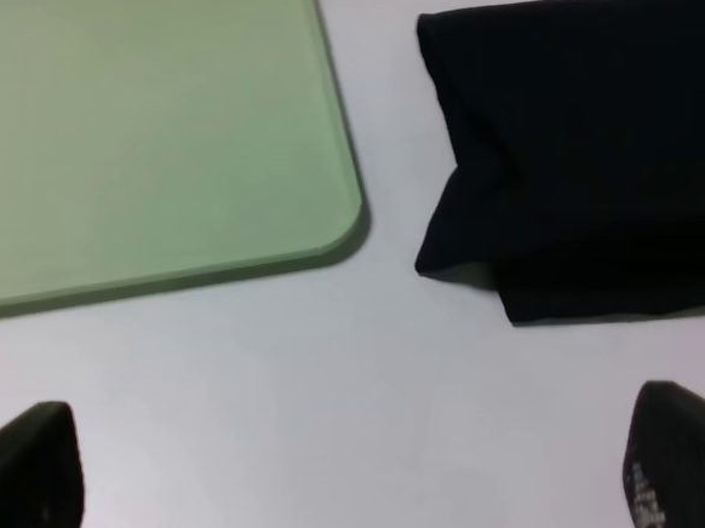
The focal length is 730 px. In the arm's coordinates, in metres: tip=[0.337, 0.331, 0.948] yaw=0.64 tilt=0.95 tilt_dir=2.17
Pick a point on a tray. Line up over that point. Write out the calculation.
Tray: at (113, 131)
Spot straight below the gripper: below the picture
Offset right in the picture ≈ -0.119 m
Offset up in the picture ≈ 0.268 m
Picture right, in the arm's axes = (cos(yaw), sin(yaw)) = (cos(0.64), sin(0.64)) = (0.802, 0.597)
Picture up, in the arm's axes = (-sin(yaw), cos(yaw)) = (-0.597, 0.802)
Move = offset right * picture right + offset up * picture up = -0.119 * (0.802, 0.597) + 0.268 * (-0.597, 0.802) = (-0.255, 0.144) m
Goal = tip + move = (0.337, 0.331) + (-0.255, 0.144) = (0.082, 0.475) m
Length of the move = sqrt((-0.255)^2 + 0.144^2) = 0.293 m
Already lined up (within 0.02 m)? 0.293 >= 0.02, so no
